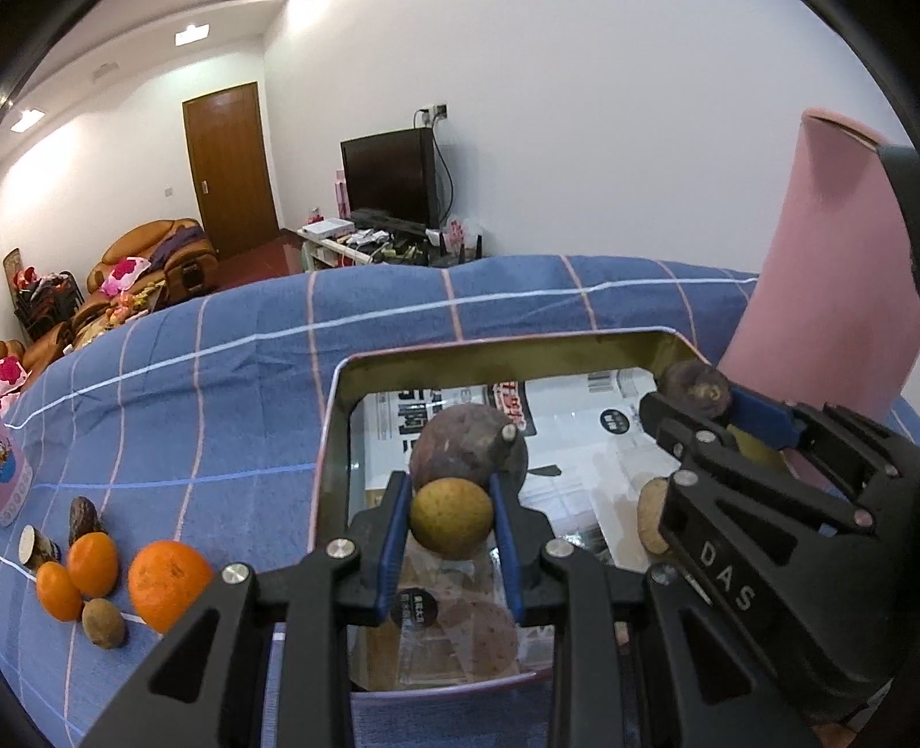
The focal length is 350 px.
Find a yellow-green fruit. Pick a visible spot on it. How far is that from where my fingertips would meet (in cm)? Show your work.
Where the fingertips would meet: at (448, 485), depth ≈ 13.1 cm
Yellow-green fruit: at (452, 515), depth ≈ 10.0 cm
Forward = object depth - fingertip depth = 10.0 - 13.1 = -3.1 cm
Right of the fingertips ≈ 0.1 cm
Down from the fingertips ≈ 0.1 cm
Total distance = √(forward² + right² + down²) = √((-3.1)² + 0.1² + 0.1²) = 3.1 cm
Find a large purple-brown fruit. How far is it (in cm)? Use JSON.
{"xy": [471, 440], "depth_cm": 13.0}
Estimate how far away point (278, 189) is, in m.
3.234
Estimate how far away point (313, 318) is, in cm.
20.9
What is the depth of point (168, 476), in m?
0.169
